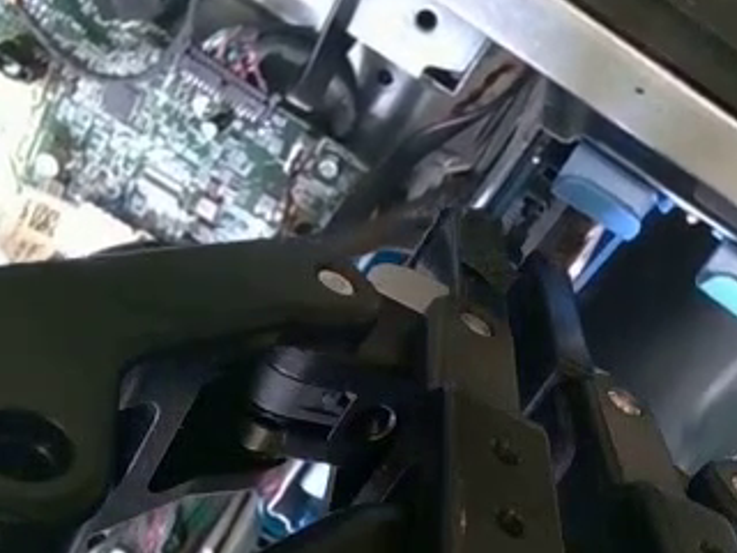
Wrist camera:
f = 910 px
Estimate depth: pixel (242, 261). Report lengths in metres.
About 0.106 m.
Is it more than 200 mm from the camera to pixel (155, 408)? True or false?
False.
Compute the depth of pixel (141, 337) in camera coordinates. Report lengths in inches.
About 3.5 in.
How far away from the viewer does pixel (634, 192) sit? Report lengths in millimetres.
About 154 mm.
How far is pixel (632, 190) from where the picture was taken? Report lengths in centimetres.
About 15.4 cm.
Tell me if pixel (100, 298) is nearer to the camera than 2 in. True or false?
False.
